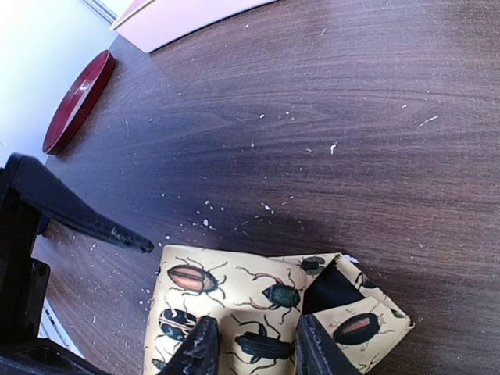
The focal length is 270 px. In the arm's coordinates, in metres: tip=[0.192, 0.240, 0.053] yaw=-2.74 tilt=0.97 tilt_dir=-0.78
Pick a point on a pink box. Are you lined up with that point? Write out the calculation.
Pink box: at (150, 23)
Going straight down, the gripper lands at: (257, 328)
Error right in the image ≈ -0.167 m
Error up in the image ≈ 0.369 m
Image right, in the arm's axes = (cos(yaw), sin(yaw)) = (cos(-2.74), sin(-2.74)) = (-0.920, -0.391)
Image up, in the arm's axes = (-sin(yaw), cos(yaw)) = (0.391, -0.920)
Move = error right * image right + error up * image up = -0.167 * (-0.920, -0.391) + 0.369 * (0.391, -0.920) = (0.298, -0.274) m
New position = tip + move = (0.192, 0.240) + (0.298, -0.274) = (0.490, -0.034) m
Distance to move = sqrt(0.298^2 + (-0.274)^2) = 0.405 m
Lined up (within 0.02 m)? 0.405 >= 0.02, so no
